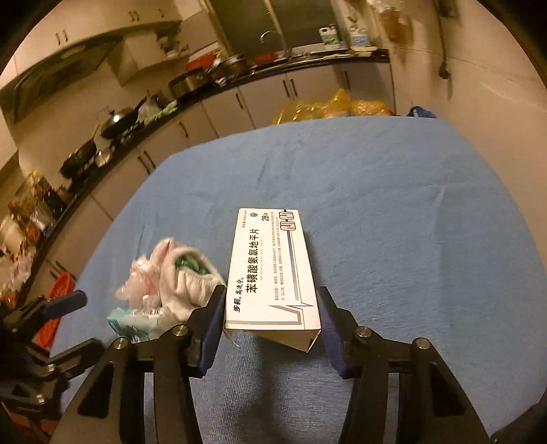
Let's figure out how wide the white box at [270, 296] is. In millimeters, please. Somewhere near 48 mm.
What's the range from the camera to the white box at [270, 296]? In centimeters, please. It's roughly 10.6 cm from the lens.
